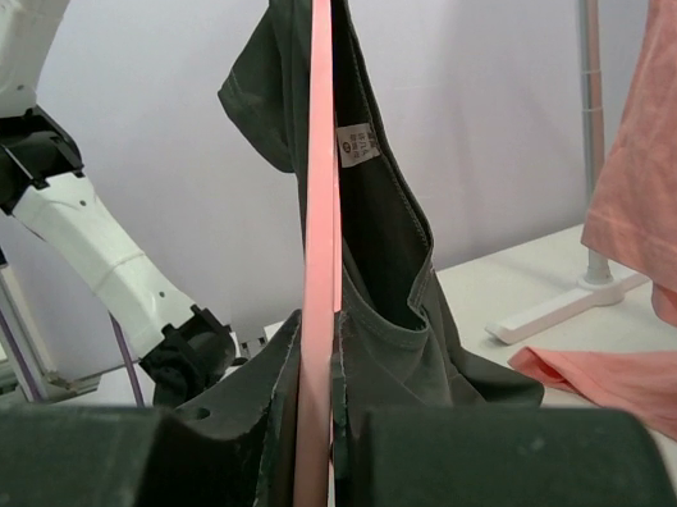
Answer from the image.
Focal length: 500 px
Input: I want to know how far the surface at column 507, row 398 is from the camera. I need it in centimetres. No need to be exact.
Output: It's about 45 cm away.
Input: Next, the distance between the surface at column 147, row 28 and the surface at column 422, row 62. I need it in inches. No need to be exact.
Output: I get 17 in.
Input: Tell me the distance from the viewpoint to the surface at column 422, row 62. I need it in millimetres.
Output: The surface at column 422, row 62 sits about 849 mm away.
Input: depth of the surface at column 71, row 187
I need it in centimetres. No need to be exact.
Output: The surface at column 71, row 187 sits about 50 cm away.
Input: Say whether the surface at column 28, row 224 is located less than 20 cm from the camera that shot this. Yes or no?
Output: No.
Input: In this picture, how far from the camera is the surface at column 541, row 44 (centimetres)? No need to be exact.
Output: It's 90 cm away.
